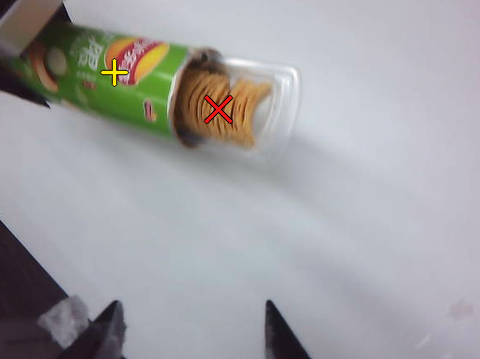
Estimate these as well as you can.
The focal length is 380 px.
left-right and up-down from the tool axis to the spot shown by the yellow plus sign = Left by 0.064 m; up by 0.005 m.
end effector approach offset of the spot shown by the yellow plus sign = 0.164 m.
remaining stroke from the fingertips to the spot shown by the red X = 0.139 m.
